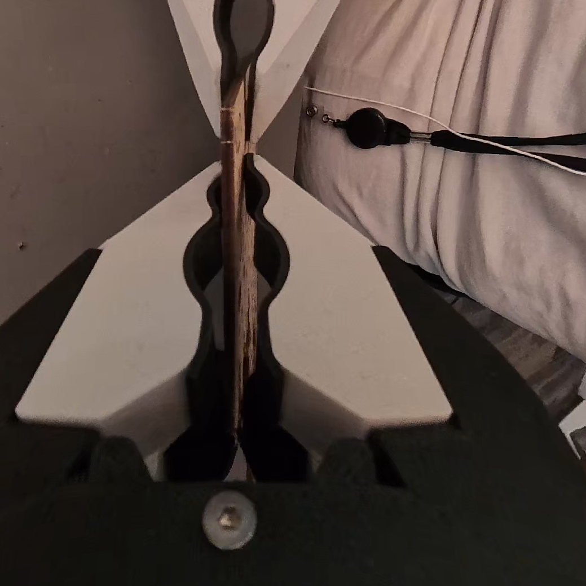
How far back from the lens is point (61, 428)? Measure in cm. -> Roughly 6.5 cm from the viewpoint.
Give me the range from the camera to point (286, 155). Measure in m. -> The camera is 0.274 m from point (286, 155).
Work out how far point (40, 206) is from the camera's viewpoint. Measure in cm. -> Looks like 19.2 cm.
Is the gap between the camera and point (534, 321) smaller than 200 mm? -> No.
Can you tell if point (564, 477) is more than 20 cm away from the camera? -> No.
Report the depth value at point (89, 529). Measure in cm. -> Estimated at 5.4 cm.
